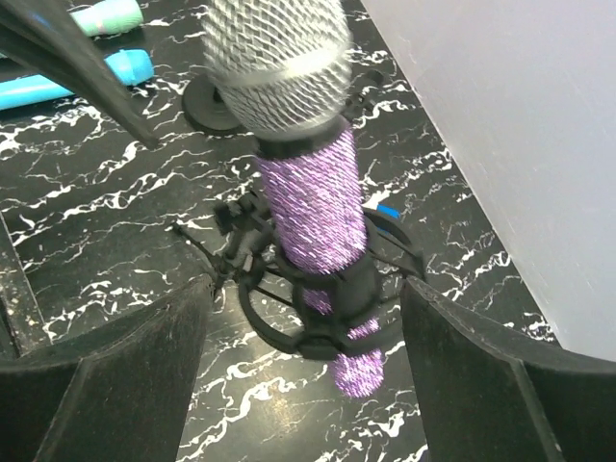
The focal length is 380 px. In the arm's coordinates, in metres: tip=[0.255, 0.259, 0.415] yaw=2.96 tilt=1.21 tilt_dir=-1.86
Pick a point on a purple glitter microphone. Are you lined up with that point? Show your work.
Purple glitter microphone: pixel (279, 66)
Going straight down, the gripper lands at: (223, 341)
Error right in the picture ≈ -0.023 m, after correcting for the viewing angle (in raw pixels, the point is right of the landing spot)
Error up in the picture ≈ 0.056 m
Picture right, in the arm's axes = (cos(yaw), sin(yaw)) = (cos(2.96), sin(2.96)) = (-0.984, 0.181)
Picture up, in the arm's axes = (-sin(yaw), cos(yaw)) = (-0.181, -0.984)
Move = error right × picture right + error up × picture up = -0.023 × (-0.984, 0.181) + 0.056 × (-0.181, -0.984) = (0.012, -0.059) m
Target = tip + move = (0.255, 0.259) + (0.012, -0.059) = (0.267, 0.200) m
Length of the move = √(0.012² + (-0.059)²) = 0.060 m
Lined up (within 0.02 m)? 0.060 ≥ 0.02, so no
